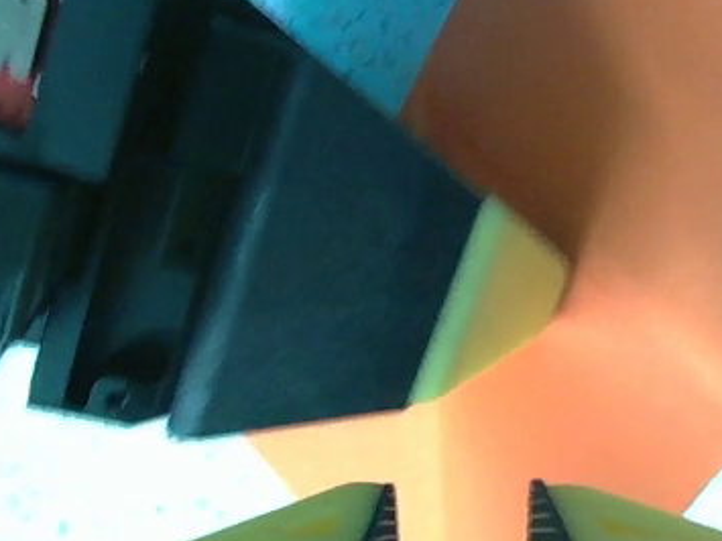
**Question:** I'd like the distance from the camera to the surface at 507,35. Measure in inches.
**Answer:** Maybe 6 in.

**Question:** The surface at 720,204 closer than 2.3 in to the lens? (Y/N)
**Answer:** N.

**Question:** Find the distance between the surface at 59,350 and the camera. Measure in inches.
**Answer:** That's 5 in.

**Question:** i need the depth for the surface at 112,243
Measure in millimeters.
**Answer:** I'd estimate 116 mm.

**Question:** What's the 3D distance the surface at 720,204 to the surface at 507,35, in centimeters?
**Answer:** Just about 5 cm.

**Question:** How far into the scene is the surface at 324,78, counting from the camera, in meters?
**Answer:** I'd say 0.11 m.

